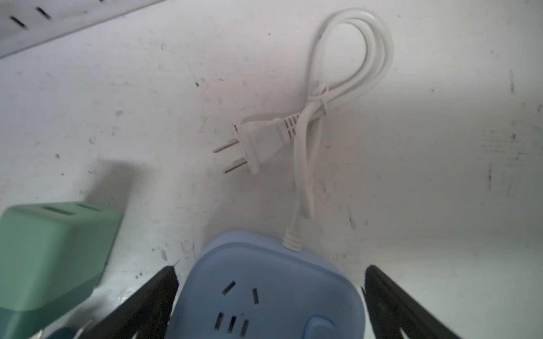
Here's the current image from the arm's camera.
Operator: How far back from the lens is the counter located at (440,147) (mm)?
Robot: ~151 mm.
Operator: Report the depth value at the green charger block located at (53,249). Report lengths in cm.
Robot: ~7.9 cm.
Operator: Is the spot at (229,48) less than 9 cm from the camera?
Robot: No.
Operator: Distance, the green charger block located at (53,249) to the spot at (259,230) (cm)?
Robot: ~9.6 cm.
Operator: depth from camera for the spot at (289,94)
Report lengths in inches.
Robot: ~5.4 in.
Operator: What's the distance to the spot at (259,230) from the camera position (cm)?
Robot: ~12.6 cm.
